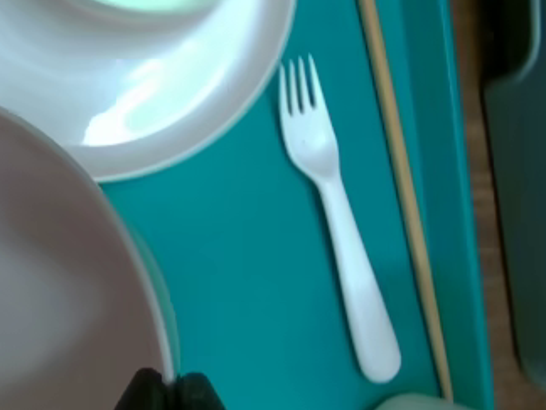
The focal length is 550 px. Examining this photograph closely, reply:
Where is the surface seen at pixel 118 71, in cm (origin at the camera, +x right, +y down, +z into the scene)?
(-6.6, -5.8, 22.8)

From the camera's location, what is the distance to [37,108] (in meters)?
0.216

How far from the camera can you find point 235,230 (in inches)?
10.07

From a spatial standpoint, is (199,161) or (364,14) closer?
(199,161)

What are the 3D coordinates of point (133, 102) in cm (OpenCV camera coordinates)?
(-6.0, -4.5, 23.0)

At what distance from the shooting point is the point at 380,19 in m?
0.283

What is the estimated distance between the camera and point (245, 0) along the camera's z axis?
24.2cm

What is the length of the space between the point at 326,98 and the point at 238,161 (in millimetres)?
54

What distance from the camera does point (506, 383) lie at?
322 millimetres

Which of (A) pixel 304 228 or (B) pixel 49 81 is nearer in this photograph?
(B) pixel 49 81

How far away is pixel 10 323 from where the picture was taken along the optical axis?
0.511 ft

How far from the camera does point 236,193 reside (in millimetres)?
255

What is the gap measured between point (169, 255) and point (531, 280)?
0.188 metres

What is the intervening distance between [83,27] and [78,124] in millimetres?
41

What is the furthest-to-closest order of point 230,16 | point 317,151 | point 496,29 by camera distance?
point 496,29, point 317,151, point 230,16

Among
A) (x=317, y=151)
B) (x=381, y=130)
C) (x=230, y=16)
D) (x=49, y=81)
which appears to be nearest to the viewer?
(x=49, y=81)

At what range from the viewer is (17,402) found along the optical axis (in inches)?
6.10

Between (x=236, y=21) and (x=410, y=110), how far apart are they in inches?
4.03

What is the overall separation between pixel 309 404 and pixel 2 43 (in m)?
0.217

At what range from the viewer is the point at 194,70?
0.237 metres

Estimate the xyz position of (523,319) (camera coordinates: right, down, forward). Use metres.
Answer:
(0.129, 0.060, 0.314)

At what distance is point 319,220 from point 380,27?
98mm
